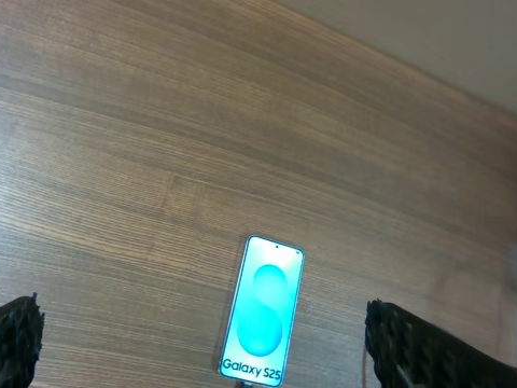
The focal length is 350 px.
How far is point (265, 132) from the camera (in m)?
0.431
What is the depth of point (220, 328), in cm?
36.1
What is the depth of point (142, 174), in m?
0.375
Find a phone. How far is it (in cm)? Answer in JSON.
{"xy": [268, 285], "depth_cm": 37.9}
